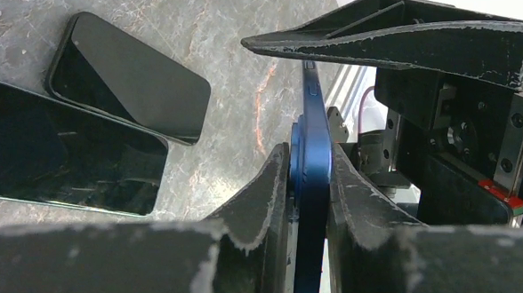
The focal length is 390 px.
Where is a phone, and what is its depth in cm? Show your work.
Position in the image: (36, 151)
Edges: (40, 202), (68, 105)
Size in the image = √((68 − 40)² + (202 − 105)²) = 101 px
Actual size ≈ 7.0 cm
Depth = focal length × actual size / size in the image = 390 × 7.0 / 101 = 27.0 cm
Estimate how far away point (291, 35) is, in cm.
17.9
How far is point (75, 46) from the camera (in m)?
0.286
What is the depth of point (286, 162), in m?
0.117
